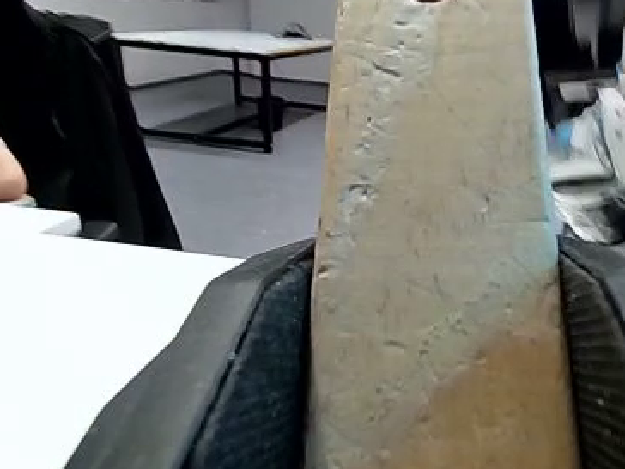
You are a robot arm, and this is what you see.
(1) What's farther from the viewpoint: the spot at (134, 200) or the spot at (397, 105)?
(a) the spot at (134, 200)
(b) the spot at (397, 105)
Solution: a
(2) Could you check if the leg at (431, 201) is closer to the camera than 4.9 centimeters?
(a) No
(b) Yes
Solution: a
(3) Looking at this photo, what's the depth of the spot at (505, 433)?
(a) 2.1 centimeters
(b) 3.8 centimeters
(c) 12.5 centimeters
(d) 6.9 centimeters
Solution: d
(4) camera to the spot at (509, 243) distance pls
(a) 11.3 centimeters
(b) 25.5 centimeters
(c) 17.0 centimeters
(d) 7.5 centimeters
Solution: d
(5) Estimate the distance that separates the spot at (134, 200) and the leg at (431, 201).
(a) 218.2 centimeters
(b) 114.1 centimeters
Solution: b
(6) What is the distance between the spot at (122, 205) and the spot at (397, 105), measured point to point?
(a) 112.6 centimeters
(b) 63.7 centimeters
Solution: a
(7) Looking at this photo, what's the depth of the spot at (122, 205)?
(a) 223.0 centimeters
(b) 114.4 centimeters
Solution: b
(8) At what distance from the camera does the spot at (483, 395) appear?
(a) 3.5 centimeters
(b) 7.1 centimeters
Solution: b
